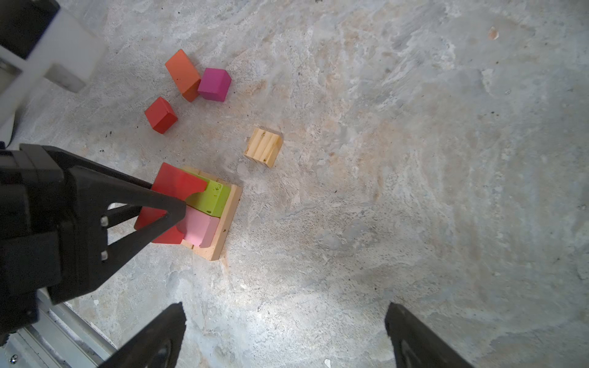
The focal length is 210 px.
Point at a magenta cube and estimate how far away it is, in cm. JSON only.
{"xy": [215, 81], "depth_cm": 24.2}
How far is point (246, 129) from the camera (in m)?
0.237
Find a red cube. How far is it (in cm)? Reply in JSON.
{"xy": [160, 114], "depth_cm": 25.8}
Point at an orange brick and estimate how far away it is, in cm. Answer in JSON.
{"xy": [185, 74], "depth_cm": 25.8}
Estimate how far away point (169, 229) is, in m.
0.184
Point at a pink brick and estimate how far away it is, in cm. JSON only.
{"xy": [199, 225], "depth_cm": 19.7}
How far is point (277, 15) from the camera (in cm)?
25.4
